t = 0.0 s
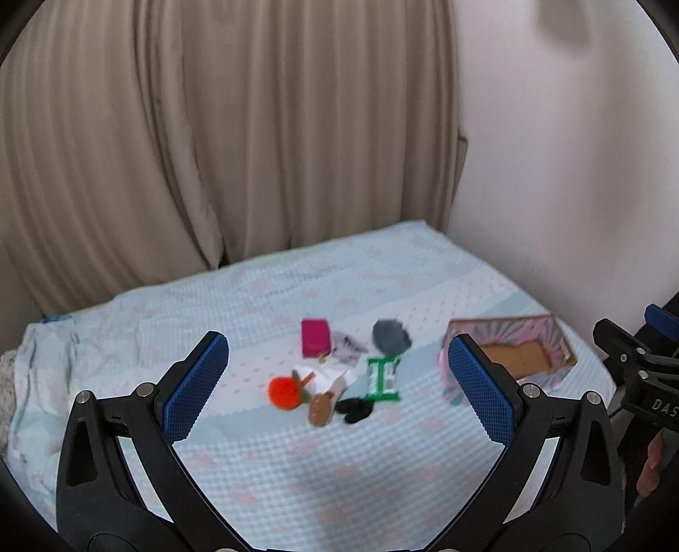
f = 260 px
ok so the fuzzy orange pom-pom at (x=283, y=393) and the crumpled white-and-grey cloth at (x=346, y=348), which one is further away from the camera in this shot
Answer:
The crumpled white-and-grey cloth
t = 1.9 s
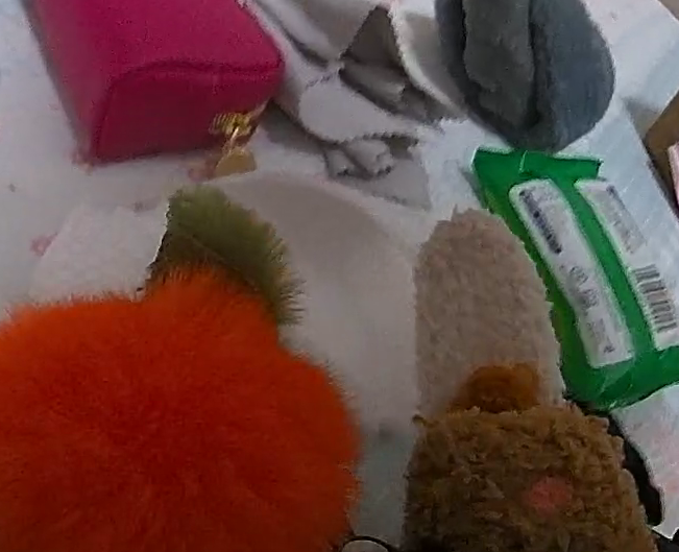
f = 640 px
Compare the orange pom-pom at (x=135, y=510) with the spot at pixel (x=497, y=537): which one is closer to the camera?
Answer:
The orange pom-pom at (x=135, y=510)
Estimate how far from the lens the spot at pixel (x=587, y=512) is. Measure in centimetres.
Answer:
11.3 cm
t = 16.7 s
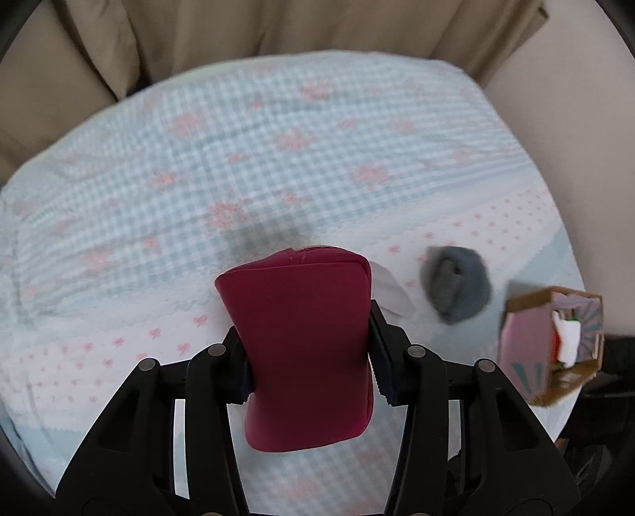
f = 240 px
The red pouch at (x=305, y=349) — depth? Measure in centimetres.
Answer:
9.6 cm
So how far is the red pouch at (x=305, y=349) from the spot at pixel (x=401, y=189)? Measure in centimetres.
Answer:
31.2 cm
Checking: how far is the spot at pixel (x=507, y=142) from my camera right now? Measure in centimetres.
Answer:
47.0 cm
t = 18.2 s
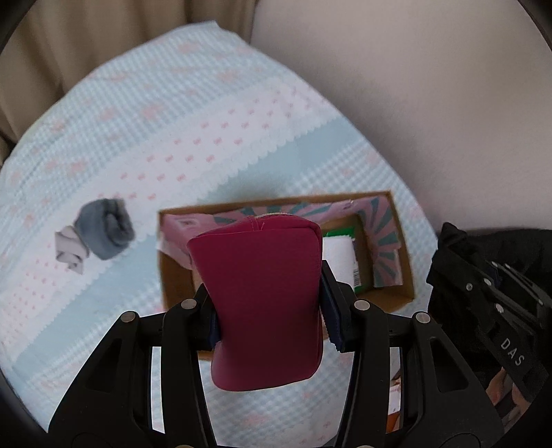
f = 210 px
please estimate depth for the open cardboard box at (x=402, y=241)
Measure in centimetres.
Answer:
26.1 cm
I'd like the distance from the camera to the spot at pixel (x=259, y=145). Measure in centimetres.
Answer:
39.3 cm
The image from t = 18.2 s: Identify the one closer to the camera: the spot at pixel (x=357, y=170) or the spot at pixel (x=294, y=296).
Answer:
The spot at pixel (x=294, y=296)
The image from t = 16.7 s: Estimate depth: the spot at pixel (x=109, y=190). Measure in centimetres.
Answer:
27.5 cm
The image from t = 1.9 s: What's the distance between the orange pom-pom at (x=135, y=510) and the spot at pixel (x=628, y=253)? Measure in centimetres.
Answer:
24.2 cm
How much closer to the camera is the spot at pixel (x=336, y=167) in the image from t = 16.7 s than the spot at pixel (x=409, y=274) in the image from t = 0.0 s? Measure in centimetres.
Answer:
56.7 cm
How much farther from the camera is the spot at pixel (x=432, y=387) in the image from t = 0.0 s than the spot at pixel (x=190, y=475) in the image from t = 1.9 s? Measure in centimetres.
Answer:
48.0 cm
